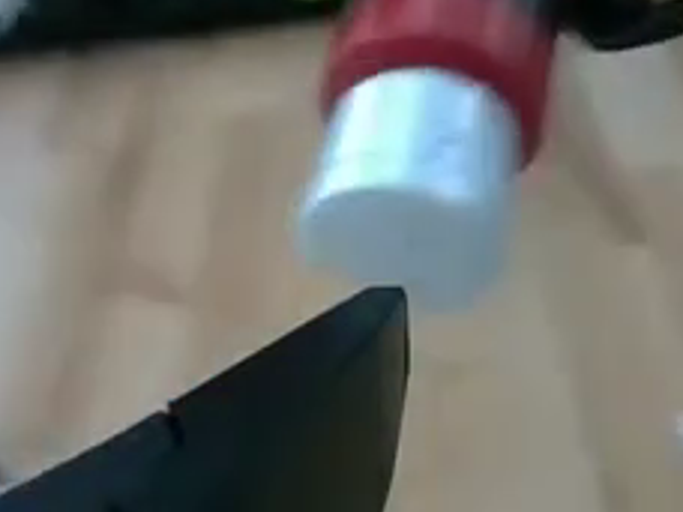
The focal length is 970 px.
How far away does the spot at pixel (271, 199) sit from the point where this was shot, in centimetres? I'd say 43.6cm.
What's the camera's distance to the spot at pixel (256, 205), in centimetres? The camera is 43.5cm from the spot at pixel (256, 205).
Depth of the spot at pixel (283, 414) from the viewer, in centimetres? 7.8cm.
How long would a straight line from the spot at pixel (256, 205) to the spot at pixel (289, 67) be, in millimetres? It comes to 115mm.
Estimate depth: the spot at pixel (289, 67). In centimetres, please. It's roughly 52.0cm from the lens.
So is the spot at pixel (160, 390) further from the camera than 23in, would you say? No.
